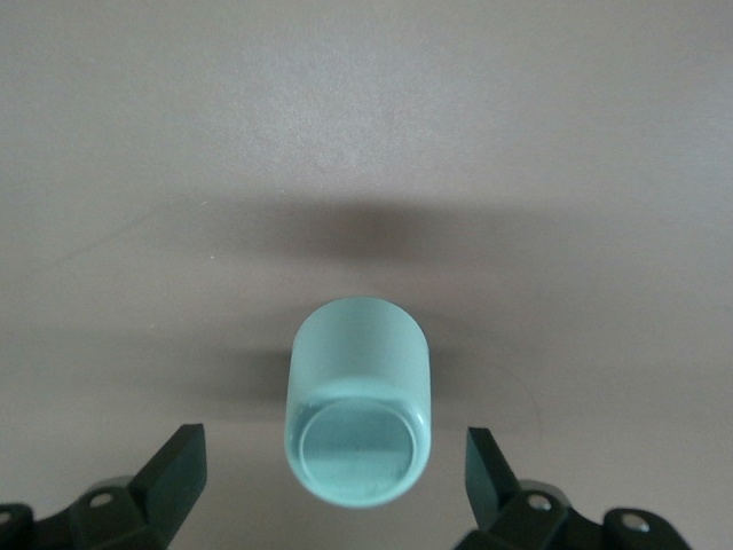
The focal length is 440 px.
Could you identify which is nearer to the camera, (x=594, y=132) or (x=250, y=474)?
(x=594, y=132)

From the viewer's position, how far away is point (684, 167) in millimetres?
225

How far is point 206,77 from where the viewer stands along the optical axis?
213 mm

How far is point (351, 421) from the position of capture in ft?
0.54

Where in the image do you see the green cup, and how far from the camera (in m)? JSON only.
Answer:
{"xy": [360, 400], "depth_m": 0.164}

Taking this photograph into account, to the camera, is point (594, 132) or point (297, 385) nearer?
point (297, 385)

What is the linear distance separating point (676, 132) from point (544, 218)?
0.08 m

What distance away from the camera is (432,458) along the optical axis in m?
0.26

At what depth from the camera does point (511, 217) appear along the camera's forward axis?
0.23m

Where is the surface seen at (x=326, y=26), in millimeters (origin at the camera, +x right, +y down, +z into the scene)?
(-20, -118, 208)

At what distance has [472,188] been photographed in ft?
0.74

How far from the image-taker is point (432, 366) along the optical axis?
248mm

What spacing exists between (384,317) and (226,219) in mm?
96

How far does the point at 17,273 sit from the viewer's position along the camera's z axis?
233 mm

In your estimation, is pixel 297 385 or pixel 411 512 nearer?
pixel 297 385

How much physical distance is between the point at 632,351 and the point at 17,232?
0.34 meters

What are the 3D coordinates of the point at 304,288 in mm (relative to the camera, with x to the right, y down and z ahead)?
(-35, 6, 237)

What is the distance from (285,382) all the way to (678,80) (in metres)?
0.26
